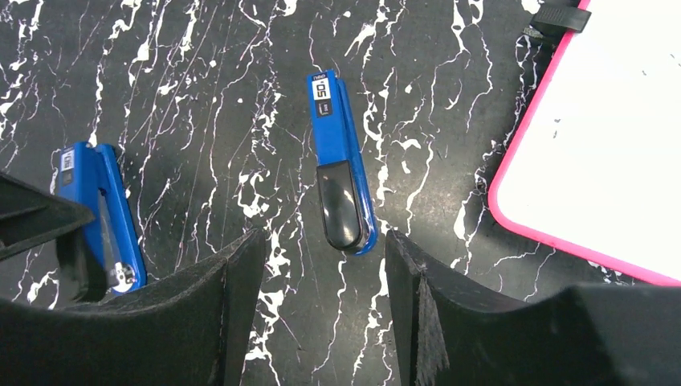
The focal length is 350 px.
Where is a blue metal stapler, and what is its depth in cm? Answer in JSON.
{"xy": [91, 184], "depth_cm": 31.3}
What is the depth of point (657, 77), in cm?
19.2
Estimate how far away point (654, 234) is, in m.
0.169
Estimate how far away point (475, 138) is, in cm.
28.6
